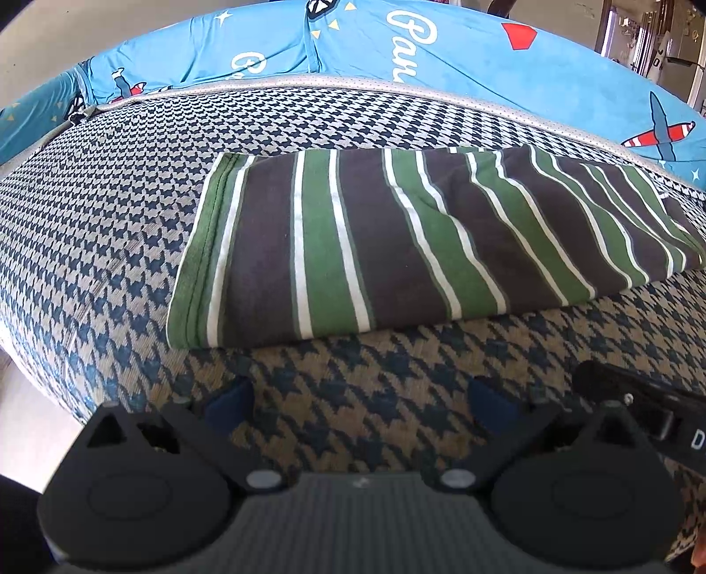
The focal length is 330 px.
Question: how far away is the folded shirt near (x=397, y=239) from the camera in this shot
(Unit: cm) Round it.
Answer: 20

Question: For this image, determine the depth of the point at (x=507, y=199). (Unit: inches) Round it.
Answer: 9

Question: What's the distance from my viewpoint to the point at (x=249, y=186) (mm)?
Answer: 238

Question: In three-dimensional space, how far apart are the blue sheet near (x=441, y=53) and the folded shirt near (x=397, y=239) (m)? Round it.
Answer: 0.42

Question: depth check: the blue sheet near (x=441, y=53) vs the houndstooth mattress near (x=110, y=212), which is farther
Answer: blue sheet

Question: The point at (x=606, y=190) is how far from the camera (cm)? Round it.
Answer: 26

